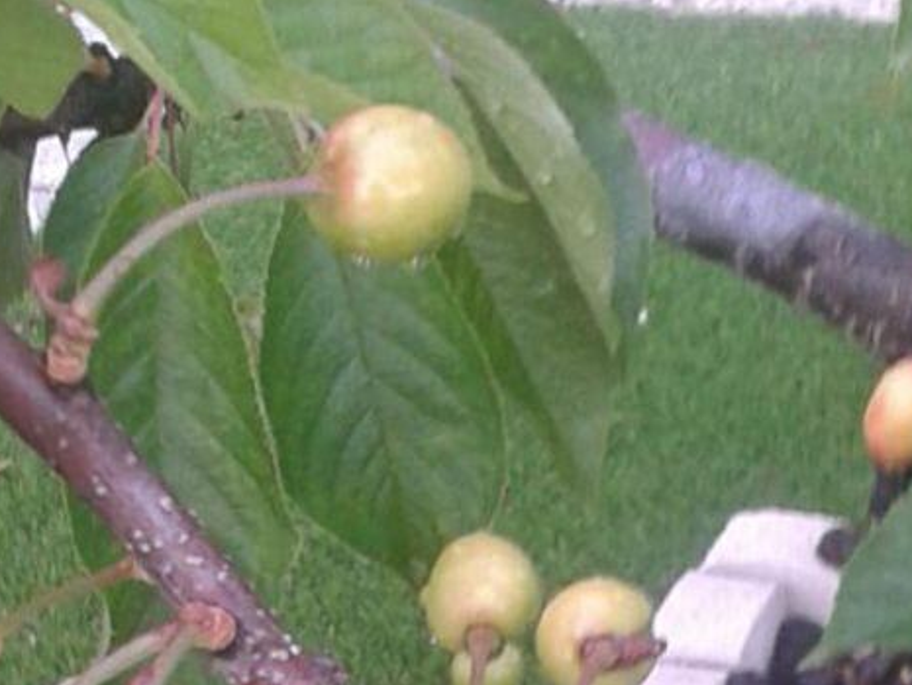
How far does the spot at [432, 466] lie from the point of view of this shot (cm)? Approximately 43.0 cm
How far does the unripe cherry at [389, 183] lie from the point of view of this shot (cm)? Approximately 34.1 cm
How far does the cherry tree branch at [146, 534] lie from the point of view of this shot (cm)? Approximately 34.6 cm
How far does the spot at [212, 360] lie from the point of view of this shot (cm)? Approximately 41.1 cm
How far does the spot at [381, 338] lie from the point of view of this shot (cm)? Approximately 42.8 cm
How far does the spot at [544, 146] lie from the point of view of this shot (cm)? Approximately 37.0 cm
